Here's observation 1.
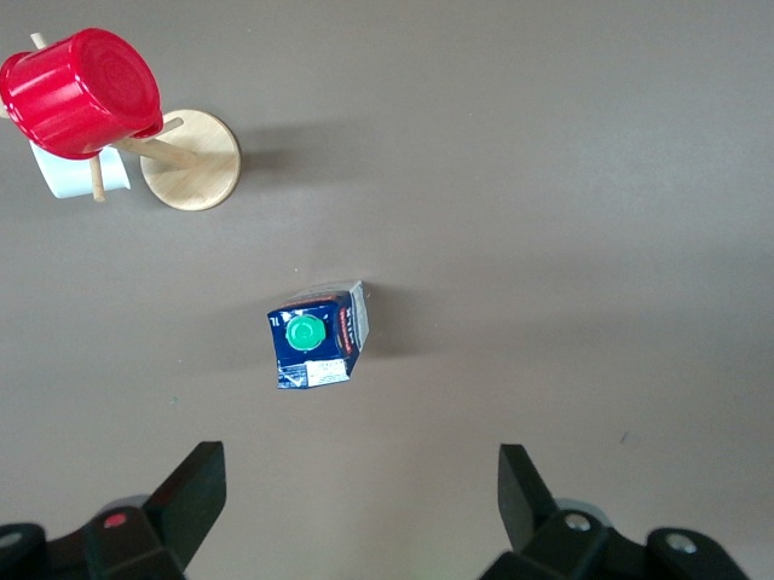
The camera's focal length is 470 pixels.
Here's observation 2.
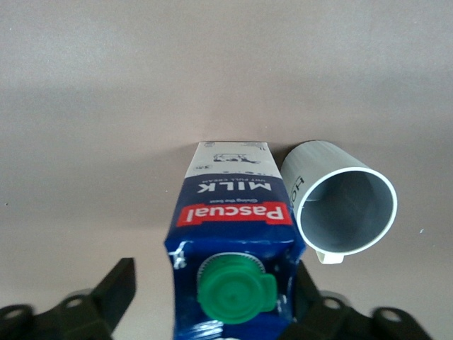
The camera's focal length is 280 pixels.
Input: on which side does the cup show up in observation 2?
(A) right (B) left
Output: A
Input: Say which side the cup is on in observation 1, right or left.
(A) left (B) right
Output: A
